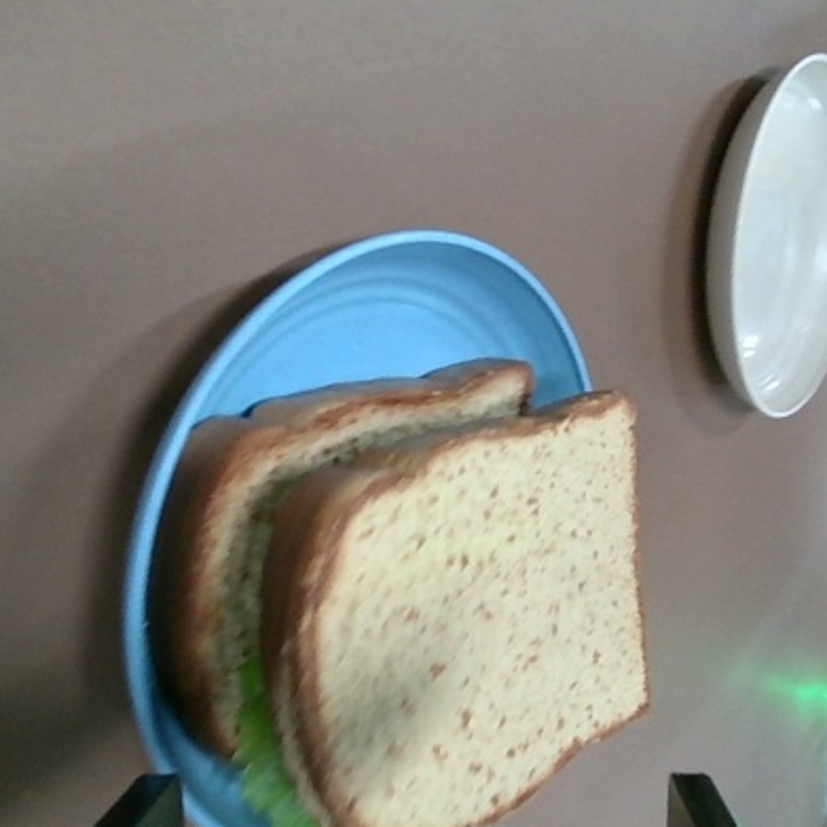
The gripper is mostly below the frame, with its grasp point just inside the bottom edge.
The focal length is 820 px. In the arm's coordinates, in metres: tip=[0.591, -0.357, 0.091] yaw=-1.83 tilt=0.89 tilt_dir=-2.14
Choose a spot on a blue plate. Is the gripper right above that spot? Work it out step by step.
Blue plate: at (405, 303)
Spot straight below the gripper: (308, 720)
Gap right in the image: about 0.094 m
Gap up in the image: about 0.081 m
Image right, in the arm's axes = (cos(yaw), sin(yaw)) = (cos(-1.83), sin(-1.83)) = (-0.256, -0.967)
Image up, in the arm's axes = (-sin(yaw), cos(yaw)) = (0.967, -0.256)
Move = gap right * image right + gap up * image up = 0.094 * (-0.256, -0.967) + 0.081 * (0.967, -0.256) = (0.054, -0.112) m
Target = tip + move = (0.591, -0.357) + (0.054, -0.112) = (0.645, -0.469) m
Length of the move = sqrt(0.054^2 + (-0.112)^2) = 0.124 m
Lined up (within 0.02 m)? 0.124 >= 0.02, so no
